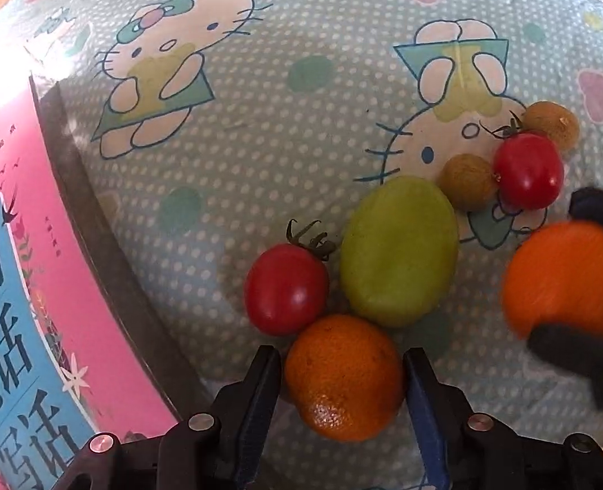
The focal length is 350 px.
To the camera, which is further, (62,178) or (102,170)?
(102,170)

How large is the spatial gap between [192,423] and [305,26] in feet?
0.562

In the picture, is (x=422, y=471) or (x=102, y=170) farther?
(x=102, y=170)

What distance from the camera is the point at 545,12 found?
0.137 metres

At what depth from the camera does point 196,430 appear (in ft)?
0.239

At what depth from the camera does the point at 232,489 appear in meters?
0.063

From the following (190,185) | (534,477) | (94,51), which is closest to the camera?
(534,477)

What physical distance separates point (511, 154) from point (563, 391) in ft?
0.329

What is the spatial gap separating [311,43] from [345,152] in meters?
0.062

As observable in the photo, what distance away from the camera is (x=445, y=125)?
13.4cm

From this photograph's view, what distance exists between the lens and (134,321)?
10.4 centimetres

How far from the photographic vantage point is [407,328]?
122mm

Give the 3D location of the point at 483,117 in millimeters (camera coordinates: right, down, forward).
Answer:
(79, -59, 133)

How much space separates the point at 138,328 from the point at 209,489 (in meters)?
0.060

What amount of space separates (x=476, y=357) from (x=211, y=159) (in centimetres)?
13.2

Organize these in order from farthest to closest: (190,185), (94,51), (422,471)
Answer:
(94,51), (190,185), (422,471)

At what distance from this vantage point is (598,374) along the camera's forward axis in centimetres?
5.4

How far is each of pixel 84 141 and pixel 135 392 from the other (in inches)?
4.85

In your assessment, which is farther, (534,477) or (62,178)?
(62,178)

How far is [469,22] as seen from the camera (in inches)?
5.57

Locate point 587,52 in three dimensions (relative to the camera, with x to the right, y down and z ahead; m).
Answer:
(0.161, -0.119, 0.128)

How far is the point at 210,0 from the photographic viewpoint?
161 millimetres

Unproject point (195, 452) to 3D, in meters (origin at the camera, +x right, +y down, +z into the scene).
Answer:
(-0.025, 0.046, 0.065)
